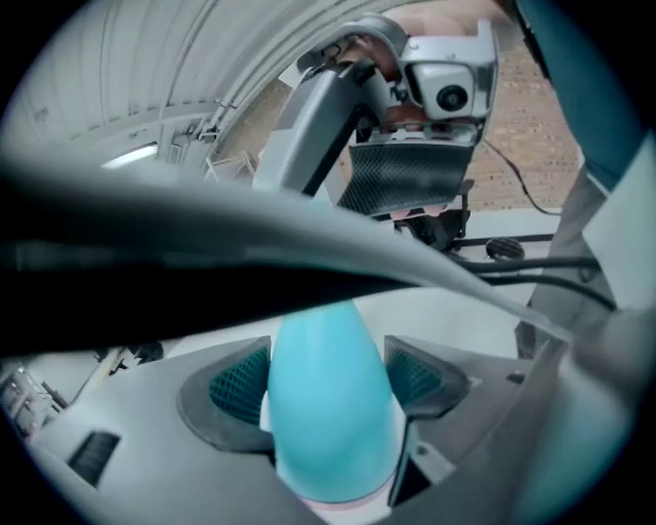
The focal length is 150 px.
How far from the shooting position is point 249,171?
206.9cm

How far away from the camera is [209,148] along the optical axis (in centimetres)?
193.9
